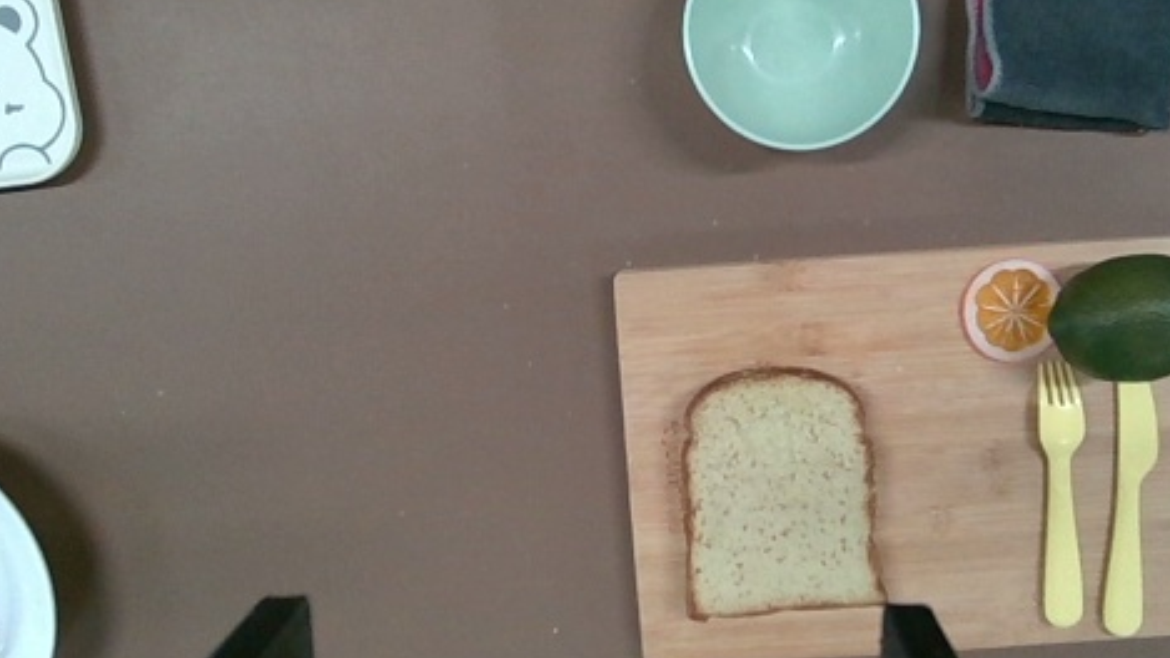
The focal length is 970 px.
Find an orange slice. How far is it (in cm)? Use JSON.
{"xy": [1009, 297], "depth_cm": 53.8}
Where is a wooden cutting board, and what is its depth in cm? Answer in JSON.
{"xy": [871, 320], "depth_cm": 54.6}
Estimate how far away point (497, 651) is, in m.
0.59
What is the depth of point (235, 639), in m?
0.13
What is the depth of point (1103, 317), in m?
0.49
